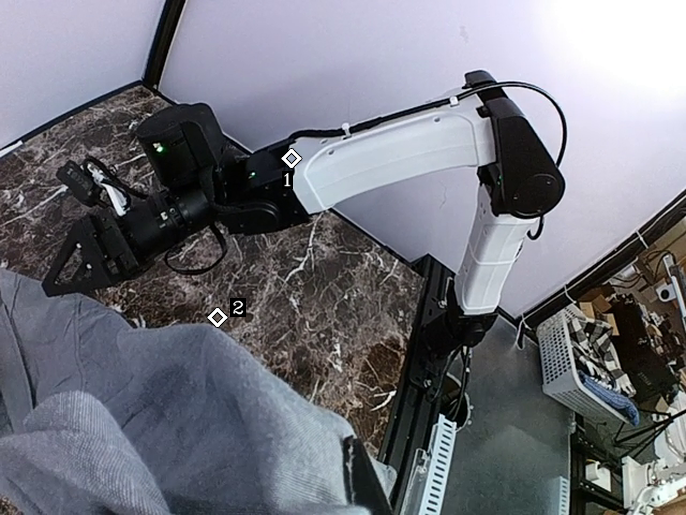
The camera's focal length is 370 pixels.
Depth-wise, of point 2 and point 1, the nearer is point 1.
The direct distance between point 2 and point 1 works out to 234mm.
